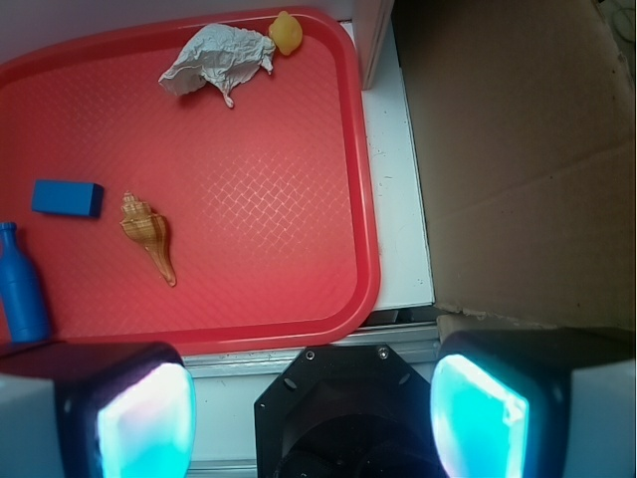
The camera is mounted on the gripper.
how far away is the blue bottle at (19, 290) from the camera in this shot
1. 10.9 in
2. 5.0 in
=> 1
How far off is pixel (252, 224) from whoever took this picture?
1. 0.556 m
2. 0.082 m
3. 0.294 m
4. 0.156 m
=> 3
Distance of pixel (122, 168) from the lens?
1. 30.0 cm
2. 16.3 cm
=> 1
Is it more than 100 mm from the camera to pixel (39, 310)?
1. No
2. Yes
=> 2
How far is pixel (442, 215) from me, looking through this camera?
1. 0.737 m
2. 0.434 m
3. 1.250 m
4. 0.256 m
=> 4
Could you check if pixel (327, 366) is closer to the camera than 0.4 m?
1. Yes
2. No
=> 1
